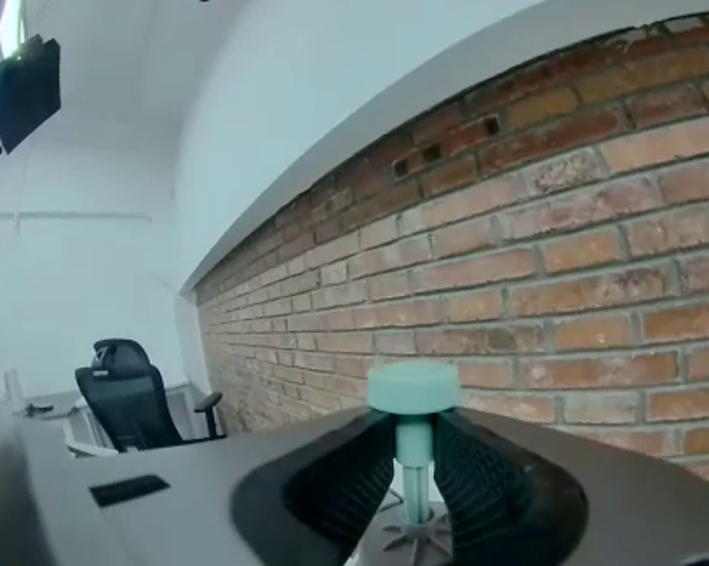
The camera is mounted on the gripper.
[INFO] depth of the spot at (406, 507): 101 millimetres
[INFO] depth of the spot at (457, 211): 411 millimetres
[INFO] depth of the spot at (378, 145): 538 millimetres
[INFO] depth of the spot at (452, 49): 255 millimetres
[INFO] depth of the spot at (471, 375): 406 millimetres
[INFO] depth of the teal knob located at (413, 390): 95 millimetres
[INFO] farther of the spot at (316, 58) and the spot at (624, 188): the spot at (316, 58)
